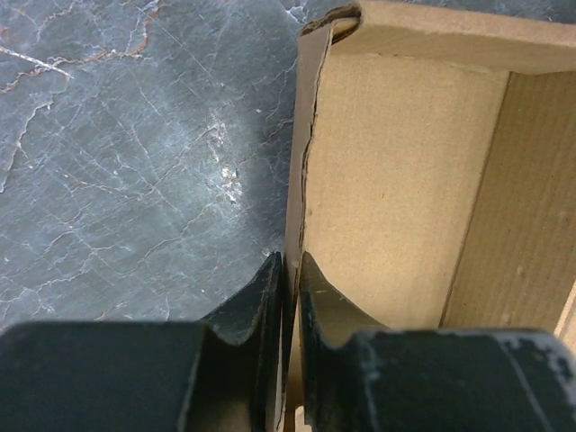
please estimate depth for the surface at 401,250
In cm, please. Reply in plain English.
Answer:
The surface at 401,250 appears at a camera distance of 17.1 cm.
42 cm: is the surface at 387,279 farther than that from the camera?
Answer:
No
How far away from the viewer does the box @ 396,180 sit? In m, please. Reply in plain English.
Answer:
The z-distance from the camera to the box @ 396,180 is 0.158 m.
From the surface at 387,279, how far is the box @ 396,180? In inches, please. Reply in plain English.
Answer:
The straight-line distance between the surface at 387,279 and the box @ 396,180 is 2.0 in.
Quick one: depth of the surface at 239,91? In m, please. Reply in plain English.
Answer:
Measured from the camera, the surface at 239,91 is 0.143 m away.
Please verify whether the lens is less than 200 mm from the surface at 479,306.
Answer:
Yes
